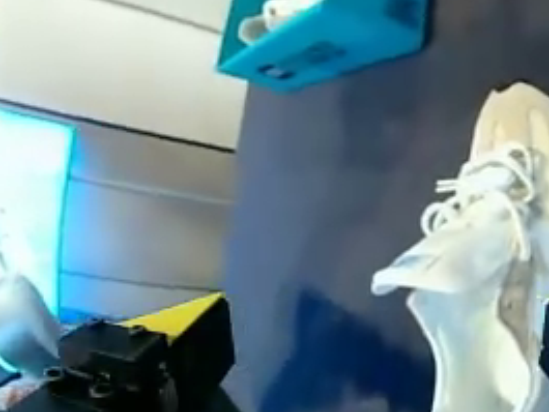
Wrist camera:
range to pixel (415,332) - 43 cm
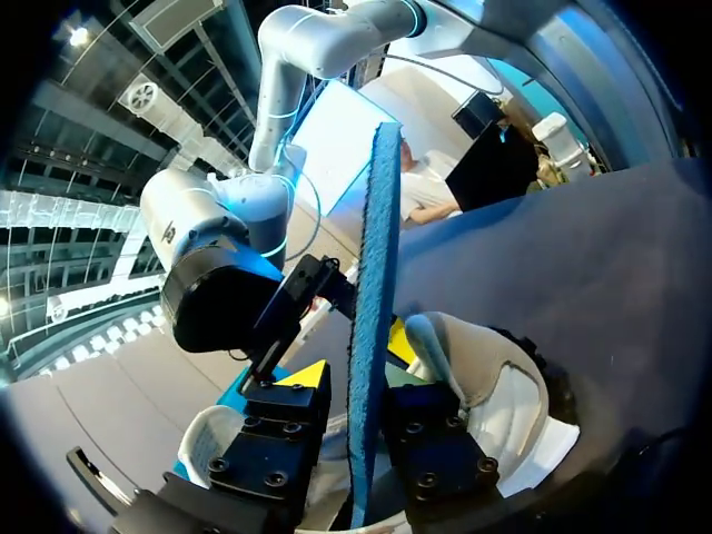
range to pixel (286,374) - 65 cm
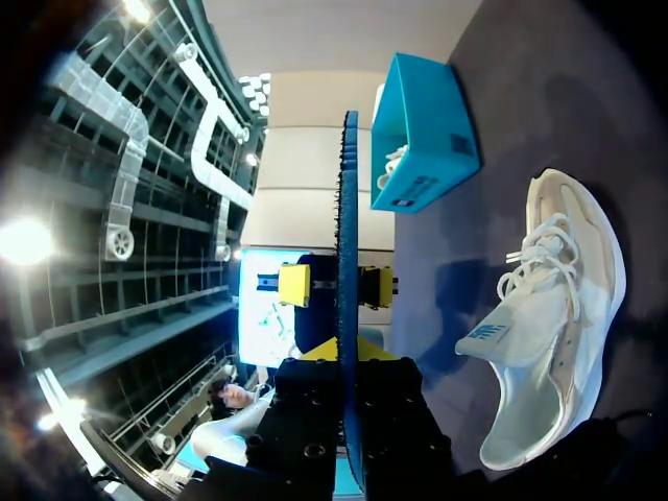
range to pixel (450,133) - 31 cm
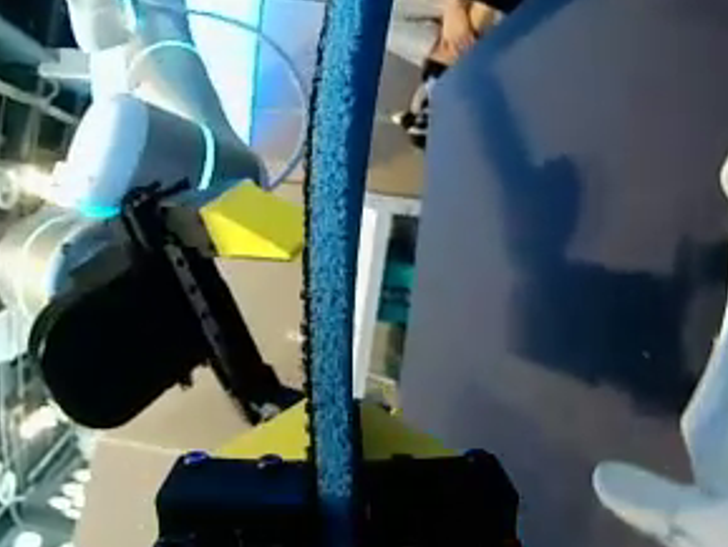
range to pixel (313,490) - 8 cm
